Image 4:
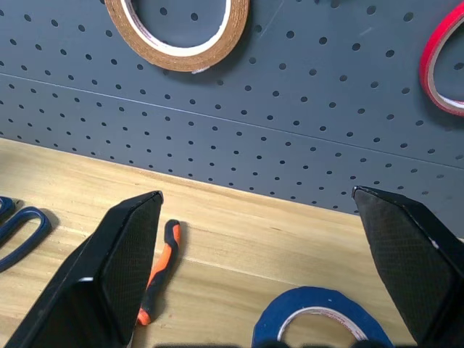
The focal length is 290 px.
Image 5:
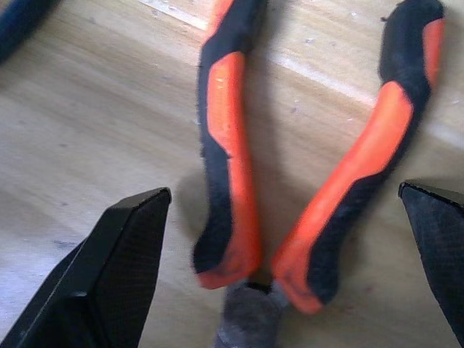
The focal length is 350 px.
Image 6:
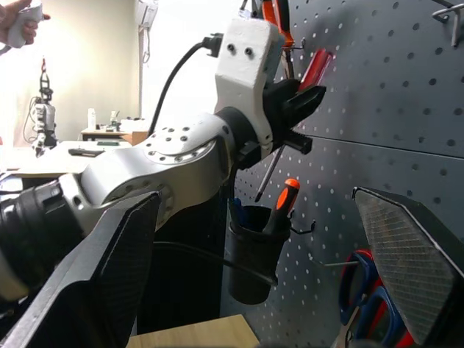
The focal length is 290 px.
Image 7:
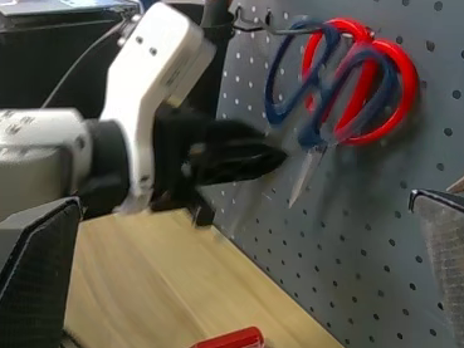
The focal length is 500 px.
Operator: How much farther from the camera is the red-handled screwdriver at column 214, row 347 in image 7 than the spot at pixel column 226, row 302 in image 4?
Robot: 0.177 m
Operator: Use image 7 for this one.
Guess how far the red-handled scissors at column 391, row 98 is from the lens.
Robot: approximately 0.325 m
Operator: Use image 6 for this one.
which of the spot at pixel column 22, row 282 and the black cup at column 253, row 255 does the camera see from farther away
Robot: the black cup at column 253, row 255
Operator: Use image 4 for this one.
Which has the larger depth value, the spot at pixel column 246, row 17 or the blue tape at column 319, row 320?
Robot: the blue tape at column 319, row 320
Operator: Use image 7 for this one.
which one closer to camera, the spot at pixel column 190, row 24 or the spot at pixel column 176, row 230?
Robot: the spot at pixel column 190, row 24
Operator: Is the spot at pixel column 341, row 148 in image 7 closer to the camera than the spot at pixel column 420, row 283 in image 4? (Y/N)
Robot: N
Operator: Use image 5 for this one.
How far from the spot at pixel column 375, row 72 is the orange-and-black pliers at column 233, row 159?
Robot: approximately 0.053 m
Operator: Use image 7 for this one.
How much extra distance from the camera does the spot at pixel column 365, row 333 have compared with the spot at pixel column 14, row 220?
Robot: approximately 0.325 m
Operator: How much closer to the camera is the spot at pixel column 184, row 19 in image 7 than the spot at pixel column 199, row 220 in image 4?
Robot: 0.043 m
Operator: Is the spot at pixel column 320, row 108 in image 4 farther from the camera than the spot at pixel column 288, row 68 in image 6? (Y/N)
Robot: N
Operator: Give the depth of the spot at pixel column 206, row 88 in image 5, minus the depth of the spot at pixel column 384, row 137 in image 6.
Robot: -0.181 m
